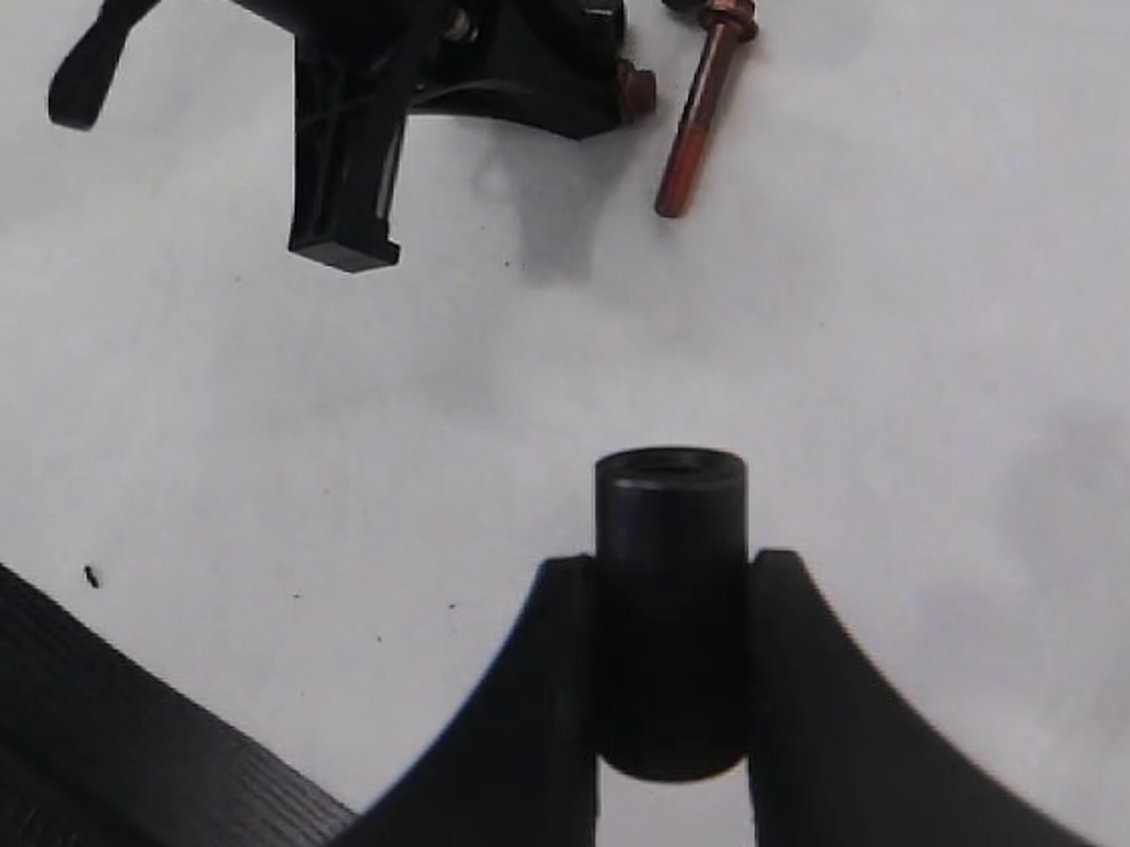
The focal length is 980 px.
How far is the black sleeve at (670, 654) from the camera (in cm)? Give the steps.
Real span ≈ 3.5 cm
Edge pixels: (670, 448), (670, 781)
Apparent span = 781 - 448 = 333 px
Distance = focal length * real span / apparent span = 980 * 3.5 / 333 = 10.3 cm
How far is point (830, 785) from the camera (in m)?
0.071
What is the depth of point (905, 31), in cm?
32.3
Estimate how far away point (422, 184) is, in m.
0.340
